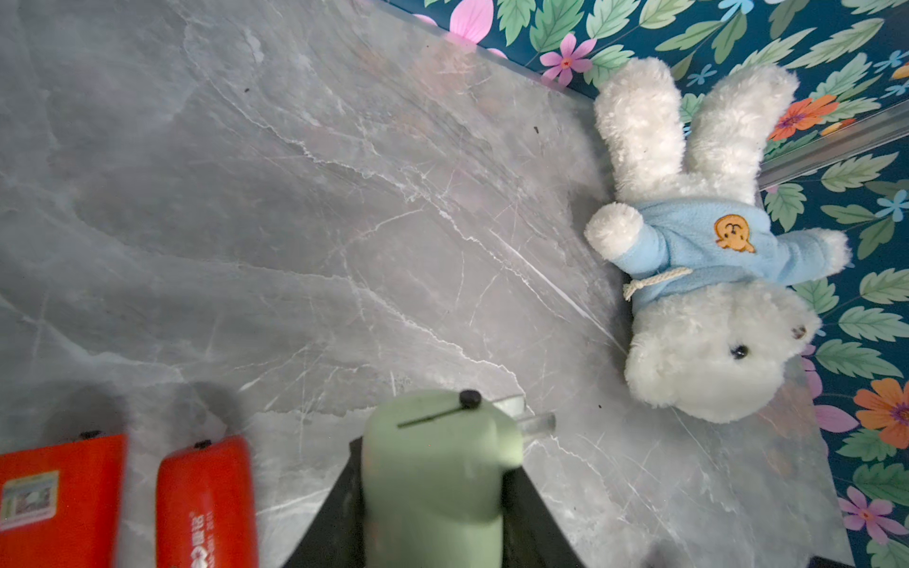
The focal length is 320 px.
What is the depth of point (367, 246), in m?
0.224
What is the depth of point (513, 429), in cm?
8.1
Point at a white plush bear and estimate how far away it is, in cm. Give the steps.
Pixel: (721, 320)
Edge pixels: (667, 68), (763, 404)
Apparent size = sqrt((763 - 667)**2 + (404 - 68)**2) = 349 px
True size ~ 27.8 cm
Distance from the camera = focal length * true size / apparent size = 320 * 27.8 / 349 = 25.5 cm
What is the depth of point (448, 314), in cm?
23.9
